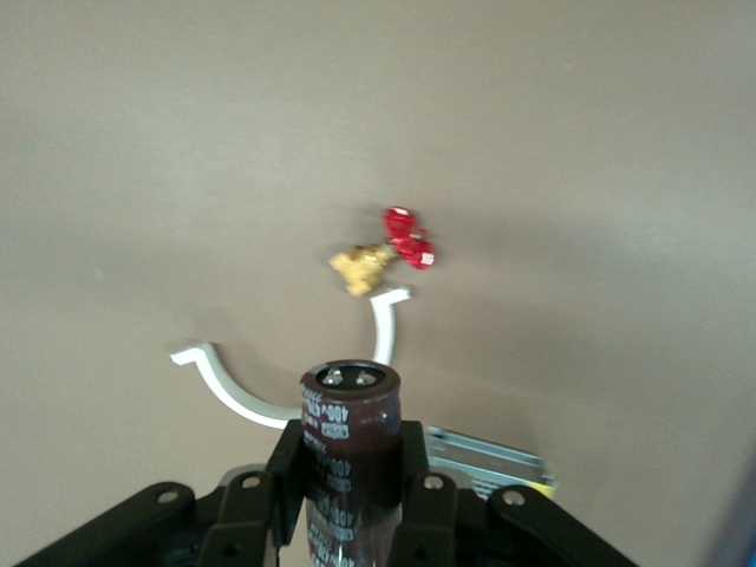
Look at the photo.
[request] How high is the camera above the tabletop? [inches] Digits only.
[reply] 14.5
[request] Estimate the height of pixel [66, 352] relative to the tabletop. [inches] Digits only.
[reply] 0.0
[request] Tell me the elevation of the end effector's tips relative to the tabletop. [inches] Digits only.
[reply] 8.6
